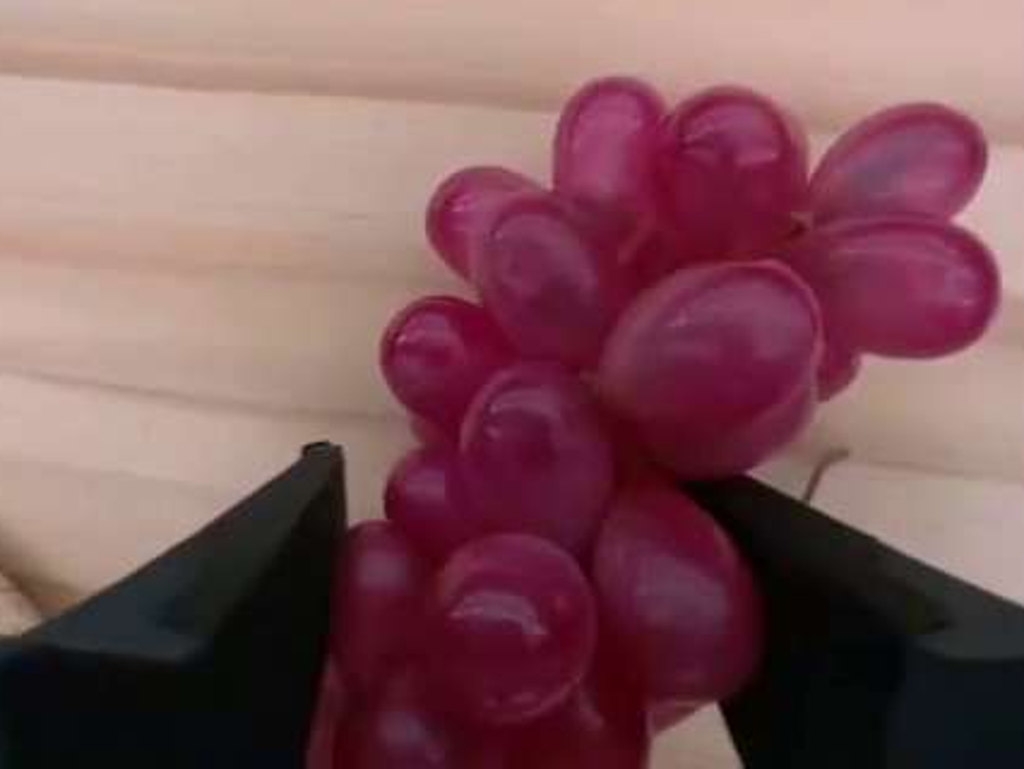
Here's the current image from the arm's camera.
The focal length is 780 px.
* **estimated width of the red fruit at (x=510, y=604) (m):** 0.015
